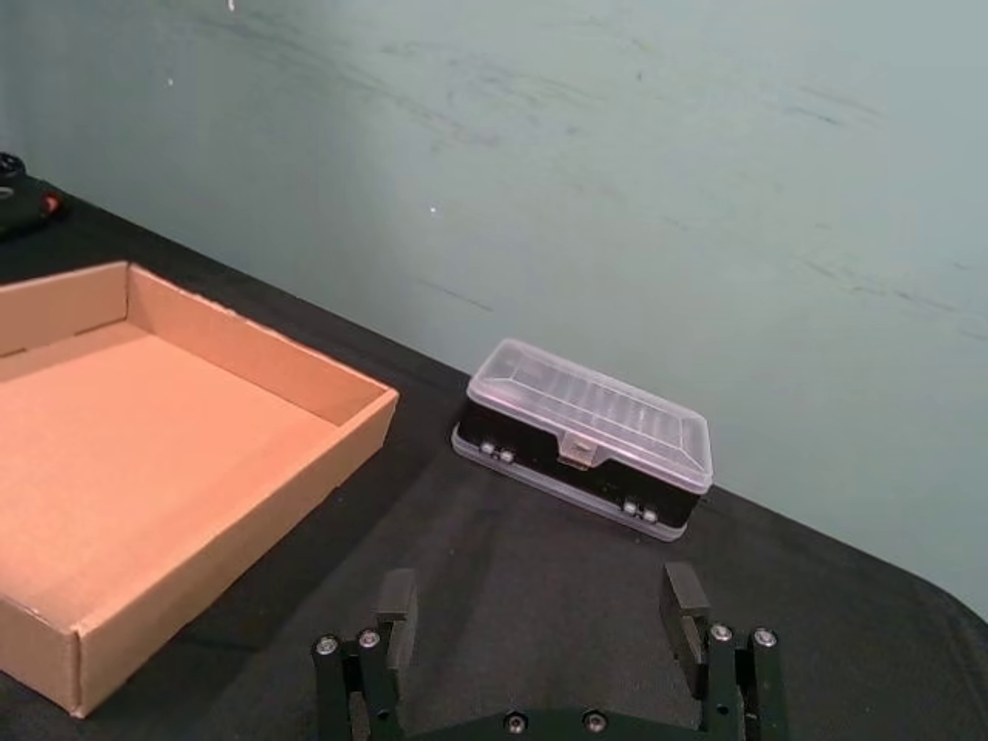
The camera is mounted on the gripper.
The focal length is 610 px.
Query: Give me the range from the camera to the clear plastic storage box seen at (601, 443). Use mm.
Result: About 355 mm
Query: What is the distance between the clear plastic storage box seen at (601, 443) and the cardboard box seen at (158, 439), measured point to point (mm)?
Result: About 240 mm
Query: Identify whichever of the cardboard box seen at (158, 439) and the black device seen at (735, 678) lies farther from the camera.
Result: The cardboard box
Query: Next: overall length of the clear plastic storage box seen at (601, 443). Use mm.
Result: About 148 mm
